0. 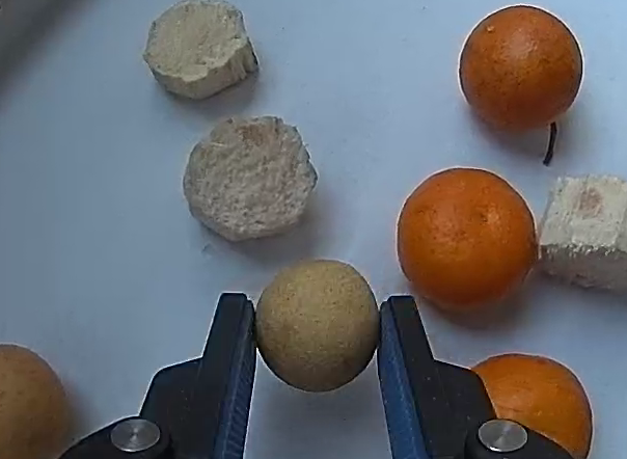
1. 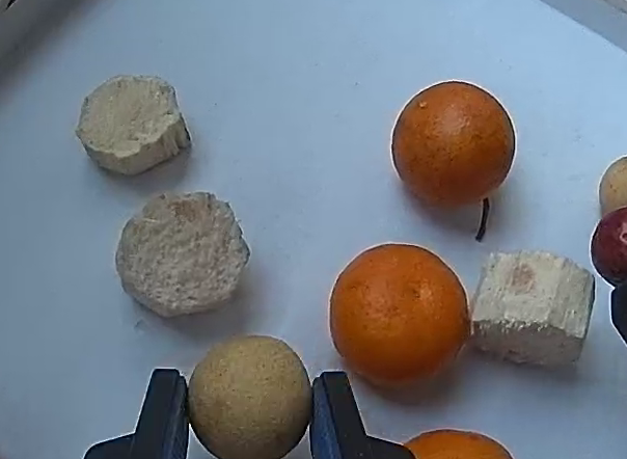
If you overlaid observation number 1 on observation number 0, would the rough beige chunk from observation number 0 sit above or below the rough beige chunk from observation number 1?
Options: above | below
above
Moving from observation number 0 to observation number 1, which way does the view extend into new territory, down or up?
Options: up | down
up
